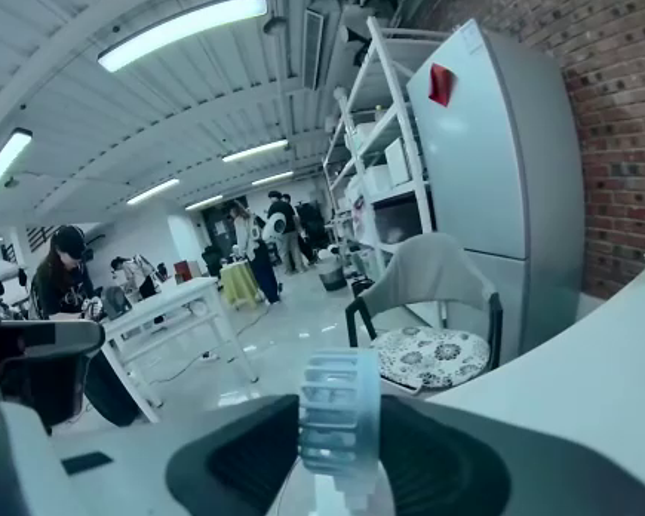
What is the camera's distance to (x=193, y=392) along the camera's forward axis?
58.71 inches

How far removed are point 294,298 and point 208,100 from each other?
2.94 m

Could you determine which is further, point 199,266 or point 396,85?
point 199,266

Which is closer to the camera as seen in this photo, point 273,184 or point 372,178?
point 372,178

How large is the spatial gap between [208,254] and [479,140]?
5.09 meters

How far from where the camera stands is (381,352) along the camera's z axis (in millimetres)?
729

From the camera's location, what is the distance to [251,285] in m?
3.24

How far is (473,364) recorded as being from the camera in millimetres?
525

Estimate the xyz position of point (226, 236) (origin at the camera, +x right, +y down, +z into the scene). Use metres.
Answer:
(-2.220, -0.519, 5.006)

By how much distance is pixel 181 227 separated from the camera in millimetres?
5028

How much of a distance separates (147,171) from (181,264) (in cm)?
230.9

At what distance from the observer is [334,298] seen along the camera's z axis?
2.68m

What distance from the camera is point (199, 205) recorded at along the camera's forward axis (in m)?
4.79

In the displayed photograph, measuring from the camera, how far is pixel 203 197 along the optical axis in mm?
4802

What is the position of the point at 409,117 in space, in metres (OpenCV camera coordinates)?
(0.454, -0.767, 1.066)

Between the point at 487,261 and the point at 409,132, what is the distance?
0.74m

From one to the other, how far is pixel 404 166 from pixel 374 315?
892 mm

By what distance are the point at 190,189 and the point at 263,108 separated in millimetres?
2639

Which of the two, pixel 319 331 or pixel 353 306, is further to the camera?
pixel 319 331

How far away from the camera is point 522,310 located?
628 millimetres

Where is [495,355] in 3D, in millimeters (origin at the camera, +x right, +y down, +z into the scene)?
(482, 262, 480)

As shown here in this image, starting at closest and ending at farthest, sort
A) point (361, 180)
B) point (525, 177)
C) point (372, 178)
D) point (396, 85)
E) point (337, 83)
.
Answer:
point (525, 177), point (396, 85), point (372, 178), point (361, 180), point (337, 83)

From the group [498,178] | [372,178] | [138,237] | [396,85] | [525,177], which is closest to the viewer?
[525,177]
